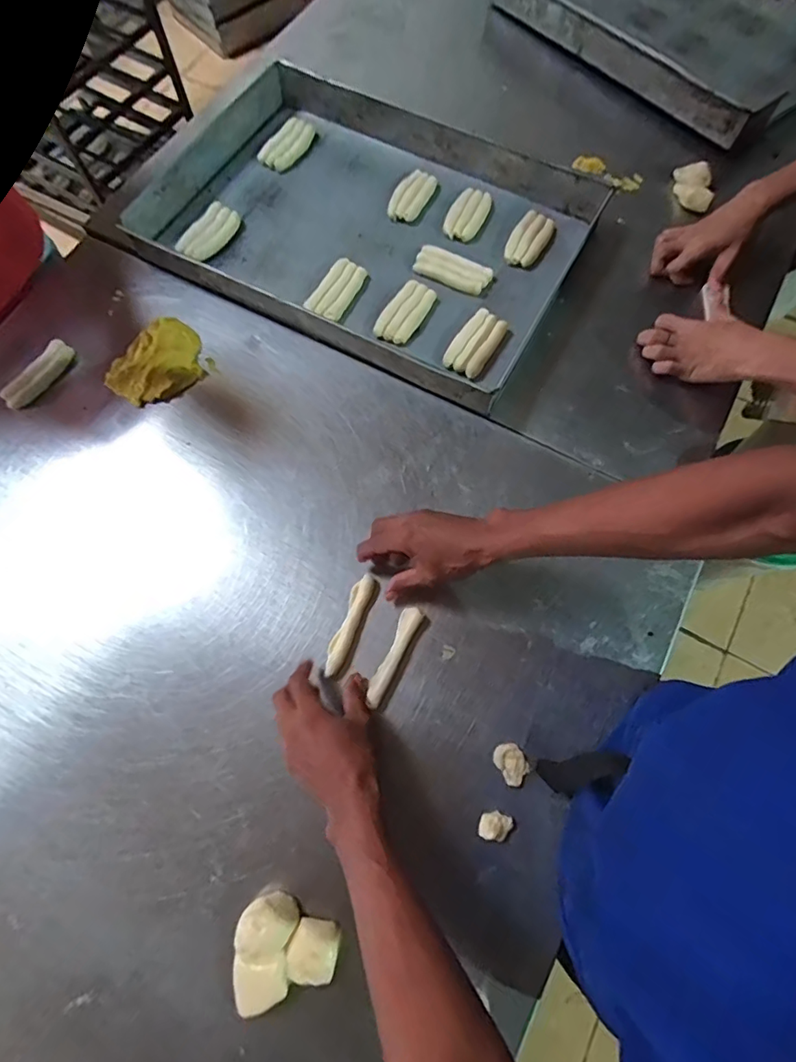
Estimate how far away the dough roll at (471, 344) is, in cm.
69.9
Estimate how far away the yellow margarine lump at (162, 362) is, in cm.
69.6
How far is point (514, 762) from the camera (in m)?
0.53
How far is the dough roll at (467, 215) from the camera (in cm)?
79.6
